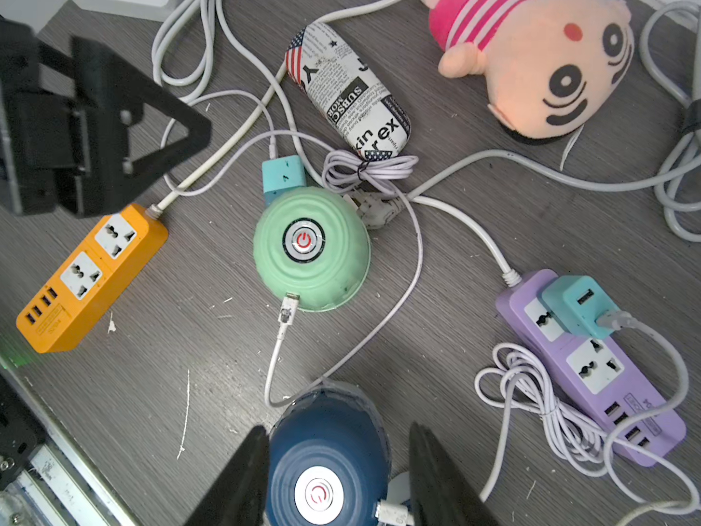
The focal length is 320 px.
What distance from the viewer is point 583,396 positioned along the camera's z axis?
268mm

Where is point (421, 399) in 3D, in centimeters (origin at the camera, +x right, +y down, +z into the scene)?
(6.6, 11.8, 30.5)

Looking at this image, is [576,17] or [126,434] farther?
[126,434]

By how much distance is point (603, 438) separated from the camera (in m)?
0.274

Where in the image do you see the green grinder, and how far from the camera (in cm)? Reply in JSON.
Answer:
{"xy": [312, 249], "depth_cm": 21.4}

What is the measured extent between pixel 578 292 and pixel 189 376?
0.348m

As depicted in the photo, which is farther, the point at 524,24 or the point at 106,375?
the point at 106,375

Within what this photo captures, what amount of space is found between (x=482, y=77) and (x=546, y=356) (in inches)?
10.40

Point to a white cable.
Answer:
(278, 344)

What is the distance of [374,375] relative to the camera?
0.311 meters

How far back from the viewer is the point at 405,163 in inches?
11.44

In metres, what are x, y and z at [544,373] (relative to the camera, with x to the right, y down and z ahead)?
(0.158, 0.084, 0.269)

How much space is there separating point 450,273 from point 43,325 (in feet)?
1.311

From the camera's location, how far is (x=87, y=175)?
147mm

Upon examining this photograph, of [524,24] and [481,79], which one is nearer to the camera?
[524,24]

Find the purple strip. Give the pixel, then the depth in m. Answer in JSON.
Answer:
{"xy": [601, 364], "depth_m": 0.270}

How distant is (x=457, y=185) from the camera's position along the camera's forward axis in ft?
1.069

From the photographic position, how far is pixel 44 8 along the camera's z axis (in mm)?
401

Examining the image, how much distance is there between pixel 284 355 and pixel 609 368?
280 mm

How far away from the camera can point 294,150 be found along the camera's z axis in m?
0.344
